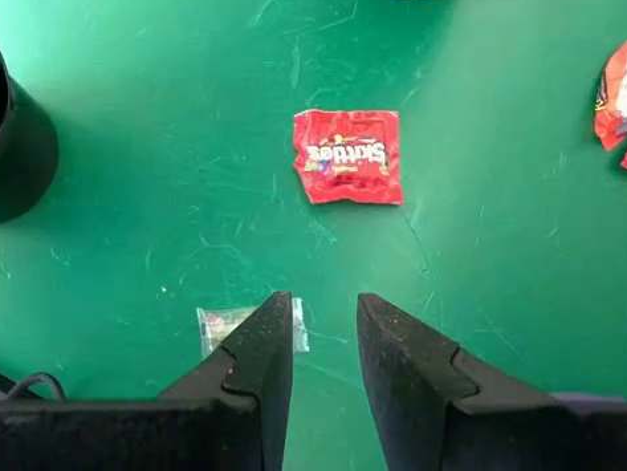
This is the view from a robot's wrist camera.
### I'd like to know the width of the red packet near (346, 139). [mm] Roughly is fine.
75 millimetres

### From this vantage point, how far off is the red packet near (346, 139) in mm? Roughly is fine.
317 millimetres

